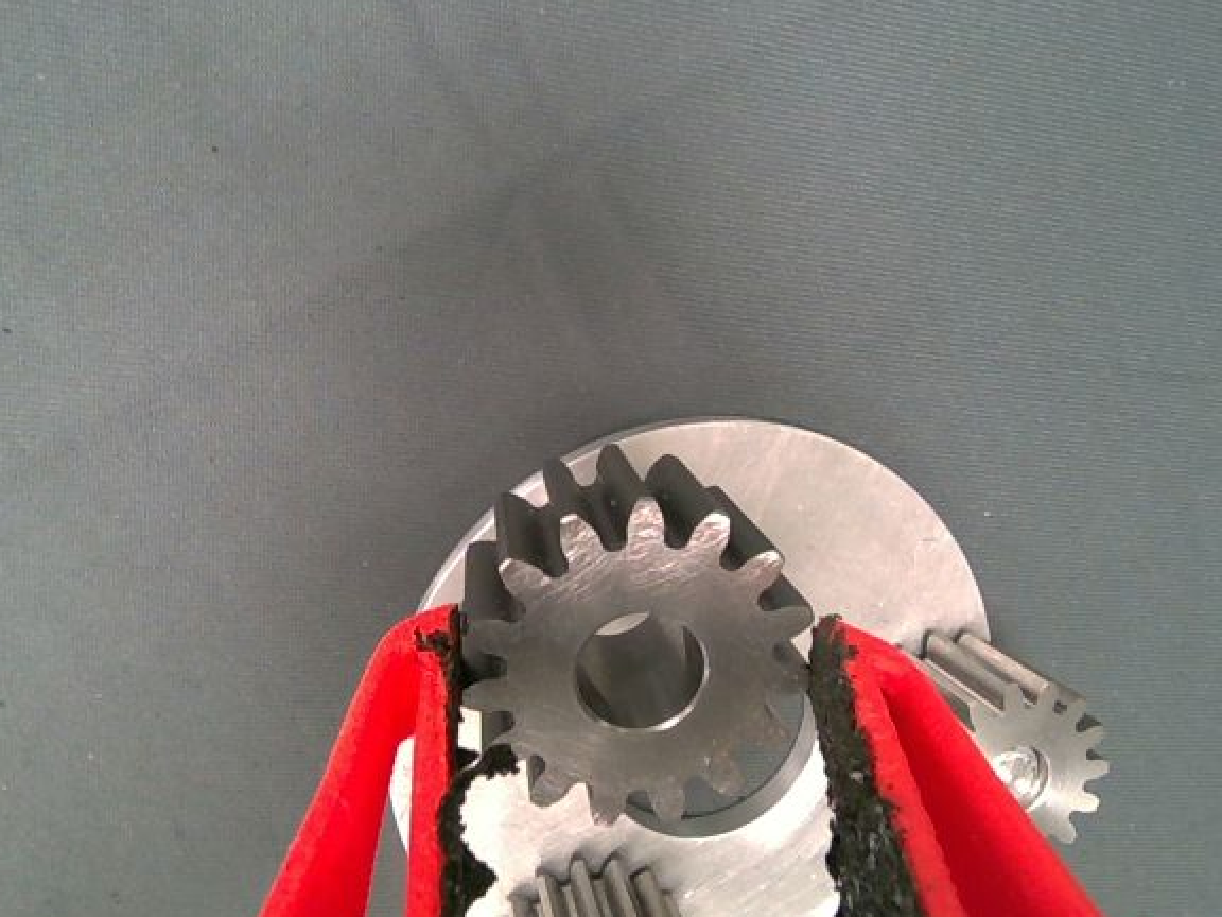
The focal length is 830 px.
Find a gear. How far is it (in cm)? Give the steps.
Position in the image: (686, 644)
Edges: (606, 822), (659, 461)
Span in pixels = sqrt((659 - 606)**2 + (822 - 461)**2) = 365 px
Actual span ~ 4.7 cm
Distance = focal length * actual span / span in pixels = 830 * 4.7 / 365 = 10.7 cm
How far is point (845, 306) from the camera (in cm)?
17.8
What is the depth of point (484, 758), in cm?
9.5
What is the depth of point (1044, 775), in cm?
16.7
